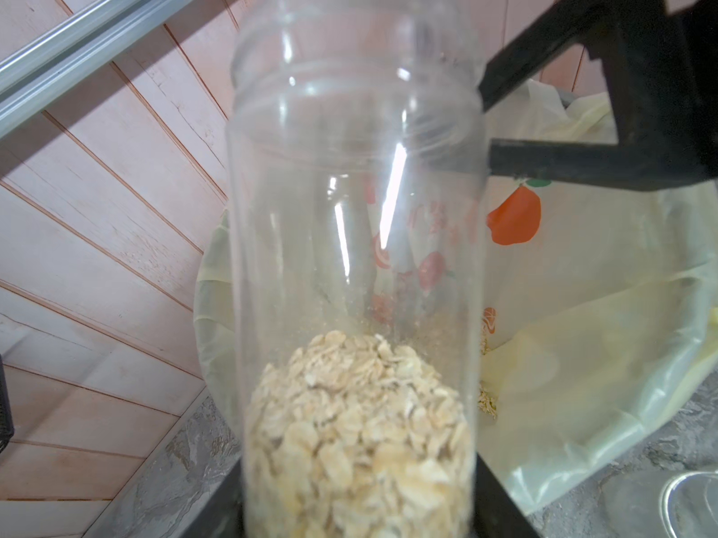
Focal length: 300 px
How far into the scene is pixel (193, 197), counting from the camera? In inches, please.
15.8 in from the camera.
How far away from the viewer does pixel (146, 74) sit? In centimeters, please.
Maybe 32.5 cm.
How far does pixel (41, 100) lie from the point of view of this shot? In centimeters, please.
Around 24.8 cm.
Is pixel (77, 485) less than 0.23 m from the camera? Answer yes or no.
No.
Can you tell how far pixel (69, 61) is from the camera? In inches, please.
Roughly 10.0 in.
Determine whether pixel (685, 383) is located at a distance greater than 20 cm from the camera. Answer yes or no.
No.
